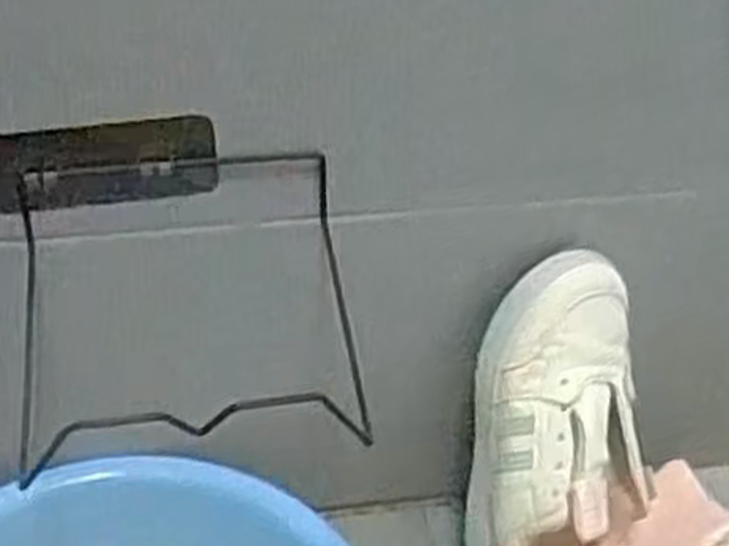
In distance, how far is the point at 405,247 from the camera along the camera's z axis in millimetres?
739

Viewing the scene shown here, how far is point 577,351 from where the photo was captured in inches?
29.23

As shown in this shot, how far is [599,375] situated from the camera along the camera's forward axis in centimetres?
74.4

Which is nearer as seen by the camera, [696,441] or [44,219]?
[44,219]

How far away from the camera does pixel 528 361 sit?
0.74 meters

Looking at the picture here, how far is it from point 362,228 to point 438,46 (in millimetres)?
125

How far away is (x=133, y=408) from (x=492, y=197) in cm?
28.0

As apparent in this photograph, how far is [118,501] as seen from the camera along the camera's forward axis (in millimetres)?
792

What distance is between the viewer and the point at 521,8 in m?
0.70

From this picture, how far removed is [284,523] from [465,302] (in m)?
0.19

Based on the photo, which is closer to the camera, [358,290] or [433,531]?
[358,290]

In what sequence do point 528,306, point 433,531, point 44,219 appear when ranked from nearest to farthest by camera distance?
point 44,219 < point 528,306 < point 433,531

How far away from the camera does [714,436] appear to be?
36.92 inches

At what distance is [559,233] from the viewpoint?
76.0cm

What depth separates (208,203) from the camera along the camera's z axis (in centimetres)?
68.4

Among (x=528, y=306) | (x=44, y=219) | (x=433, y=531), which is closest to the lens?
(x=44, y=219)

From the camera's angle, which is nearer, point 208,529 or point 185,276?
point 185,276

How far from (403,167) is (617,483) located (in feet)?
0.85

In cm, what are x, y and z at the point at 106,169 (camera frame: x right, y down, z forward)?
(-14.8, -6.0, 66.2)

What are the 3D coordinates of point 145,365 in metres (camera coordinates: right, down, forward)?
(-0.145, 0.061, 0.768)

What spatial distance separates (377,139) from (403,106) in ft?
0.08

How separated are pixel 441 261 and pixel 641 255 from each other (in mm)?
156

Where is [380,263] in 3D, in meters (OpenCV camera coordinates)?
(0.010, -0.006, 0.742)
